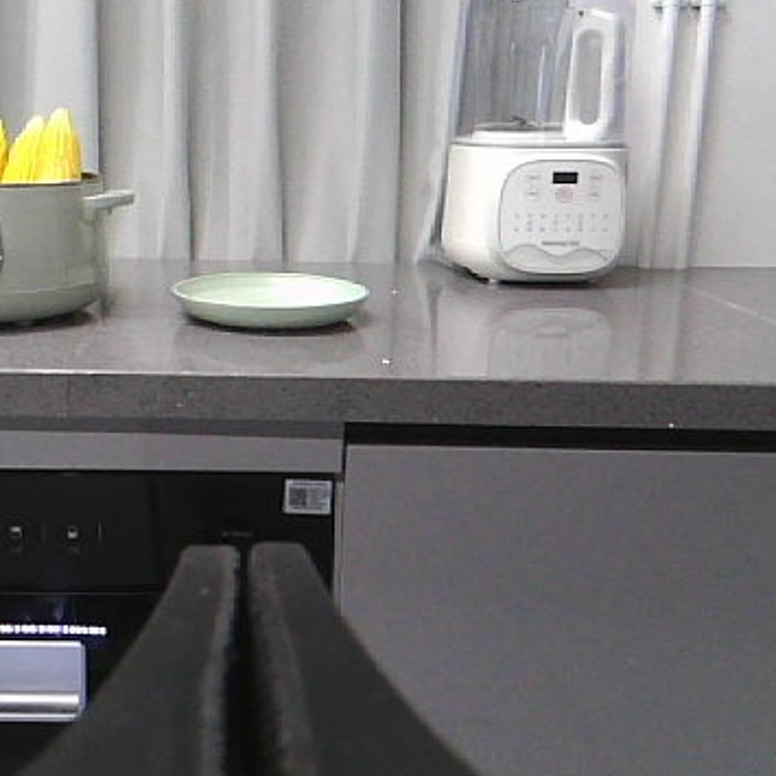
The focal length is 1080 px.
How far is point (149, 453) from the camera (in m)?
0.91
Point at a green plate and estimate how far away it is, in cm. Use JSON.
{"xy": [287, 311], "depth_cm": 100.8}
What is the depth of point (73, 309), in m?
1.06
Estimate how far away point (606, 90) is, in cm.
128.7
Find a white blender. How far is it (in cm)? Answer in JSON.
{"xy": [536, 160], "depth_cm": 126.4}
